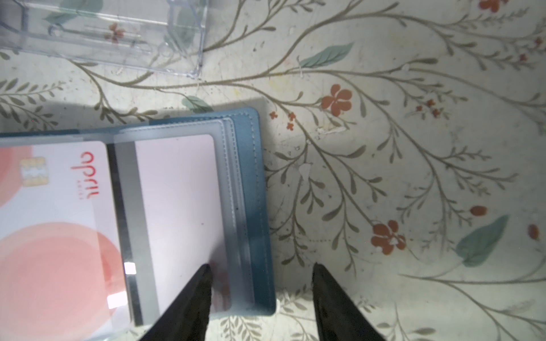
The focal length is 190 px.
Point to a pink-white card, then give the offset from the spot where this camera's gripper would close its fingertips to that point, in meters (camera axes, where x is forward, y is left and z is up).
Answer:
[53, 236], offset (-0.011, 0.090, 0.022)

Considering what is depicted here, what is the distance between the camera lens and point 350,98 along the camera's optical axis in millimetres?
103

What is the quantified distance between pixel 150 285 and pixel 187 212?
0.038 meters

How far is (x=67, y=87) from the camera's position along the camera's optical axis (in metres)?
0.108

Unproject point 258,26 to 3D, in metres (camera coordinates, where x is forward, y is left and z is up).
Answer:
(0.102, 0.003, 0.070)

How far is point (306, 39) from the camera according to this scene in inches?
4.00

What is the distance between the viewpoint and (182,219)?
0.092 metres

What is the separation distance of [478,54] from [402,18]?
4.3 centimetres

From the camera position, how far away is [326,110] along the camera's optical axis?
0.103 m

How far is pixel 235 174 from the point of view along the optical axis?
0.312 ft

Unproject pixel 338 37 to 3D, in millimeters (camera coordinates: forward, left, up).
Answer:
(101, -40, 64)

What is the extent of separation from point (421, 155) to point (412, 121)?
0.018m

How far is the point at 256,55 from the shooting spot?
0.103 m

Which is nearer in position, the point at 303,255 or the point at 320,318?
the point at 320,318

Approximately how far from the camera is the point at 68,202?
0.083 meters

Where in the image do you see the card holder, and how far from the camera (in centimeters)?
(255, 192), 9.7 centimeters

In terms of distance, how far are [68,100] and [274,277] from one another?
0.492 feet
